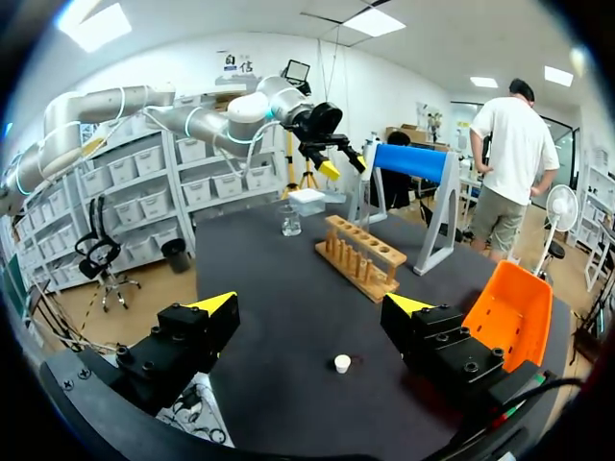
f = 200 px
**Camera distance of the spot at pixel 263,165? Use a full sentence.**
The spot at pixel 263,165 lies at roughly 203.1 cm from the camera.

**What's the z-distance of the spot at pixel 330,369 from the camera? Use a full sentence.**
The depth of the spot at pixel 330,369 is 24.1 cm.

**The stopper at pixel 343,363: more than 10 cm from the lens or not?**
Yes.

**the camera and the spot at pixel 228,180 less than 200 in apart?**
Yes.

